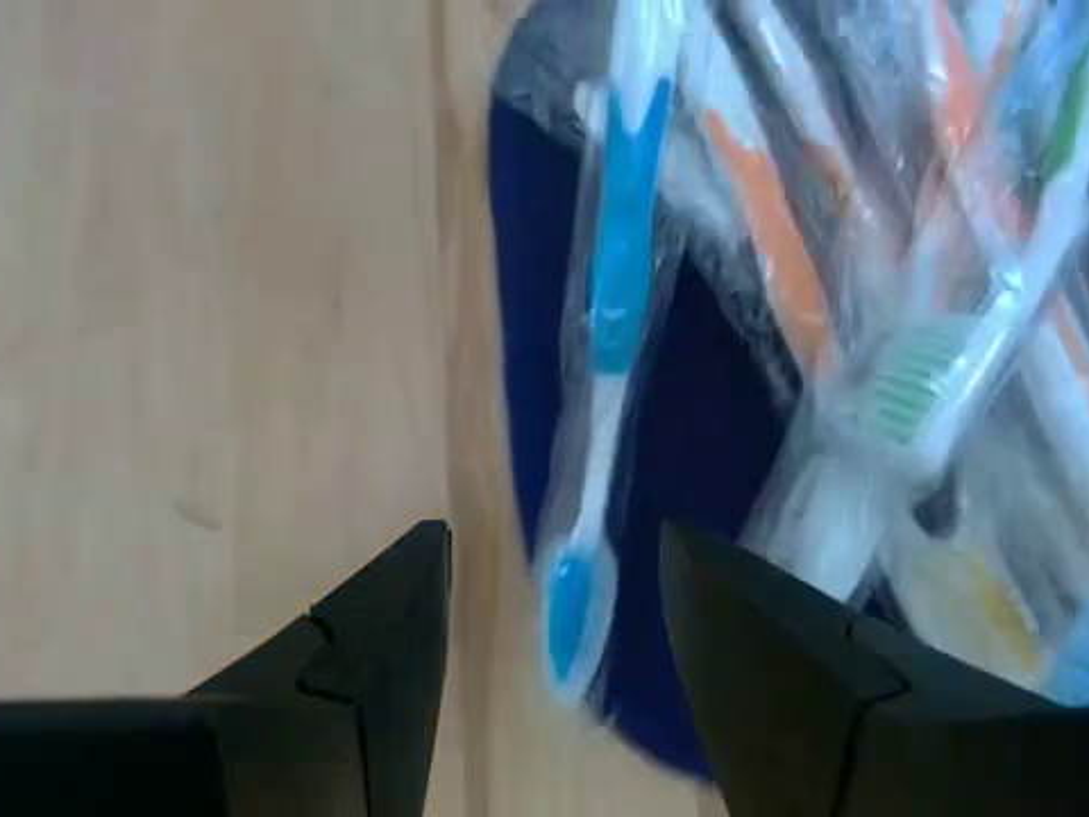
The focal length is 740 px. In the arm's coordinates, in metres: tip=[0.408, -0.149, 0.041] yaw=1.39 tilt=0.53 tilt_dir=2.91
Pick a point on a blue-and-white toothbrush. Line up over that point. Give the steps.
Blue-and-white toothbrush: at (602, 341)
Going straight down, the gripper lands at: (526, 545)
Gap right in the picture ≈ 0.015 m
Gap up in the picture ≈ 0.040 m
Picture right, in the arm's axes = (cos(yaw), sin(yaw)) = (cos(1.39), sin(1.39)) = (0.180, 0.984)
Picture up, in the arm's axes = (-sin(yaw), cos(yaw)) = (-0.984, 0.180)
Move = gap right × picture right + gap up × picture up = 0.015 × (0.180, 0.984) + 0.040 × (-0.984, 0.180) = (-0.037, 0.022) m
Target = tip + move = (0.408, -0.149) + (-0.037, 0.022) = (0.371, -0.127) m
Length of the move = √((-0.037)² + 0.022²) = 0.043 m
Already lined up (within 0.02 m)? 0.043 ≥ 0.02, so no
